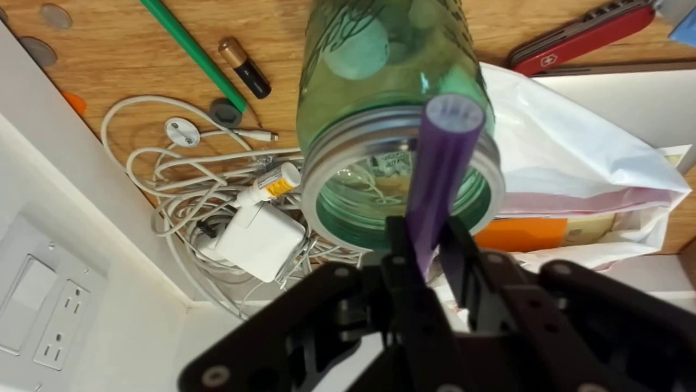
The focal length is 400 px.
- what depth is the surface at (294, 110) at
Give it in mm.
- 343mm
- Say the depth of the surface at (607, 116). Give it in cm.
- 32.8cm
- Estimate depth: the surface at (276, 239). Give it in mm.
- 421mm
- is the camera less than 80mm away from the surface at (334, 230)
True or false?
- false
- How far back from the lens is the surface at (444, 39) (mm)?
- 174mm
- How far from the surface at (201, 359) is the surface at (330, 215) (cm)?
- 11.2cm
